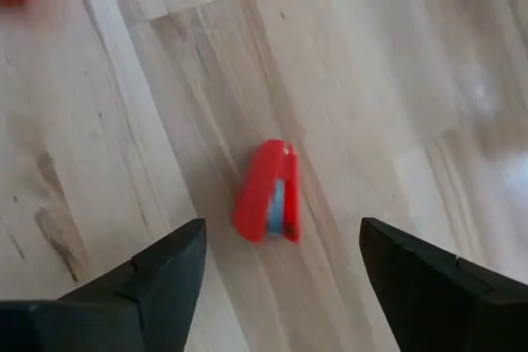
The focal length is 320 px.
the small red stapler width across = 23mm
the small red stapler longest visible dimension = 37mm
the small red stapler z-depth = 117mm
